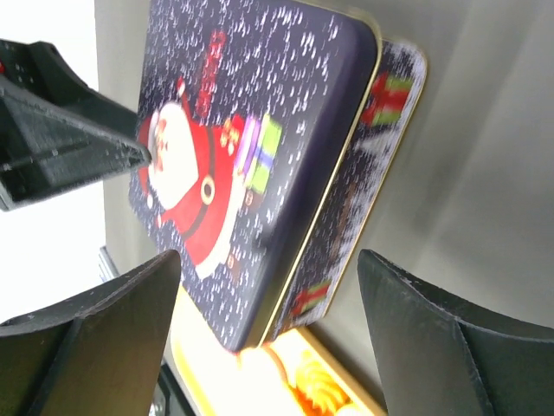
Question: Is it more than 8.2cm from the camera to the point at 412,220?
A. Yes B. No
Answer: A

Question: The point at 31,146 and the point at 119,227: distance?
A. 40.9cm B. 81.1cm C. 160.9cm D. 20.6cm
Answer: A

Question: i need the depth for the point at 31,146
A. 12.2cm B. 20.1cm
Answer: B

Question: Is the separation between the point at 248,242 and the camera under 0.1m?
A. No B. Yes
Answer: A

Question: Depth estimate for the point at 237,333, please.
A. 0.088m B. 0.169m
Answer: B

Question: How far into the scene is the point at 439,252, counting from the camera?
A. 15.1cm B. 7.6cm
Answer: A

